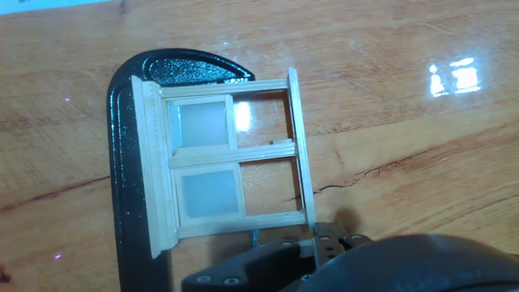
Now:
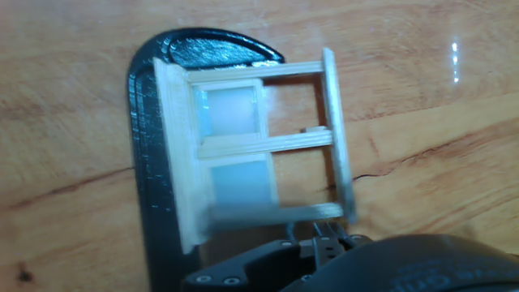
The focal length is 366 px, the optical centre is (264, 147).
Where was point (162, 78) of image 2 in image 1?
[138, 93]
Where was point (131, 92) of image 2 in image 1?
[111, 107]
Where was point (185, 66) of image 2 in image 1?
[161, 82]
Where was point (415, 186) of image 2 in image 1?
[380, 197]
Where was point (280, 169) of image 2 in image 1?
[249, 180]
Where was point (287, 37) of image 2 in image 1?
[258, 57]
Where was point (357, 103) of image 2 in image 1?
[324, 118]
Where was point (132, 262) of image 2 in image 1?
[107, 267]
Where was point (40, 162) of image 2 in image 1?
[25, 171]
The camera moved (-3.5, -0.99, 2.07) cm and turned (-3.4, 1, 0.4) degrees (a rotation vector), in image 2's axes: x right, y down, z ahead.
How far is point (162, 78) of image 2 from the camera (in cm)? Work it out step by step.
Same point in image 1: (138, 93)
Lens distortion: small
Without the rotation = (138, 93) rotated by (3.4, -1, -0.4) degrees = (129, 71)
Disparity in x = 129 - 162 = -33 px
Pixels from centre = 129 - 264 = -135 px
Depth = (focal length * move right - pixels from centre * move ahead) / disparity = (366 * (-3.5) - (-135) * 2.07) / (-33) = (-1281 - (-279.45)) / (-33) = -1001.55 / (-33) = 30.3 cm
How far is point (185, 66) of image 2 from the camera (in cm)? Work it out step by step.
Same point in image 1: (161, 82)
Lens distortion: small
Without the rotation = (161, 82) rotated by (3.4, -1, -0.4) degrees = (152, 60)
Disparity in x = 152 - 185 = -33 px
Pixels from centre = 152 - 264 = -112 px
Depth = (focal length * move right - pixels from centre * move ahead) / disparity = (366 * (-3.5) - (-112) * 2.07) / (-33) = (-1281 - (-231.84)) / (-33) = -1049.16 / (-33) = 31.8 cm
